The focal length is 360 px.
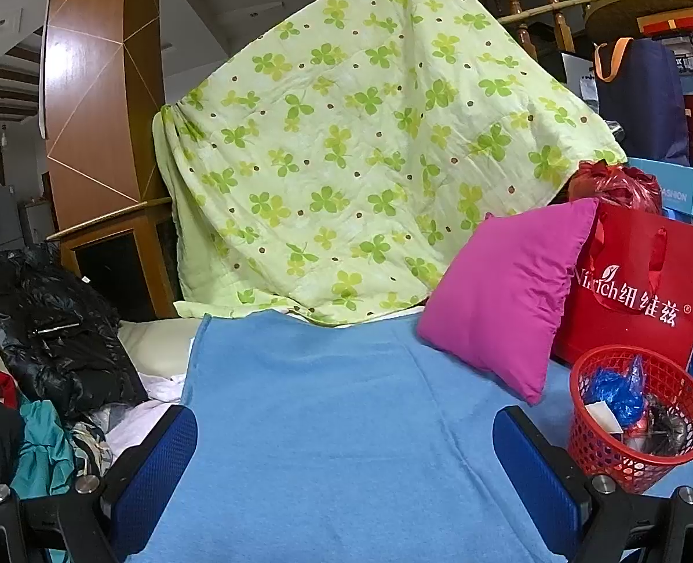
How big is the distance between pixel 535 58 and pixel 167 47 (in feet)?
12.408

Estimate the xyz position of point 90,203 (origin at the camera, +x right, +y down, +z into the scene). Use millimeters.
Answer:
(-844, -278, 940)

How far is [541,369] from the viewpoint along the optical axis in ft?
1.811

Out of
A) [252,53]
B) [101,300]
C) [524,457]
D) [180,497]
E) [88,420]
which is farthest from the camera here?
[252,53]

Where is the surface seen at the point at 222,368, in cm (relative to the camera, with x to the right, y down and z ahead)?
(-29.1, 20.2, 78.4)

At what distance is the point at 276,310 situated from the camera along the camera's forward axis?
942 millimetres

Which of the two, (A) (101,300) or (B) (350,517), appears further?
(A) (101,300)

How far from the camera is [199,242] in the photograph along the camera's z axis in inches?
46.47

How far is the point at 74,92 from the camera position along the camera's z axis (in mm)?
820

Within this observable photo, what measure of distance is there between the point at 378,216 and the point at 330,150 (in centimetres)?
28.2

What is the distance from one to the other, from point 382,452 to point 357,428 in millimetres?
74

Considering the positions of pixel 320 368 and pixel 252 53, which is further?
pixel 252 53

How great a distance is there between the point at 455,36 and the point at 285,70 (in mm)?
599

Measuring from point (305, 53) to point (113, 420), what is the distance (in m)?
1.283

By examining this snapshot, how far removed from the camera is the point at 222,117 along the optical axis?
1.121 meters

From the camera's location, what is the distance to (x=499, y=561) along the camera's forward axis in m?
0.286

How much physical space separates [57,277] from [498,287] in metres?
1.162

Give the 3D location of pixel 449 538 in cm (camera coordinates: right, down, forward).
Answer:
(12.8, 31.0, 33.7)

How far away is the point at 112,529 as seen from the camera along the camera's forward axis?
0.181 feet

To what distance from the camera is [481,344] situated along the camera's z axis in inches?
24.94

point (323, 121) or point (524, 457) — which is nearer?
point (524, 457)

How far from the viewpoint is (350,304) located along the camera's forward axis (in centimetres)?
109.4

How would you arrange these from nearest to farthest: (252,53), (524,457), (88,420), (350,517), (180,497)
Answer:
(524,457), (350,517), (180,497), (88,420), (252,53)
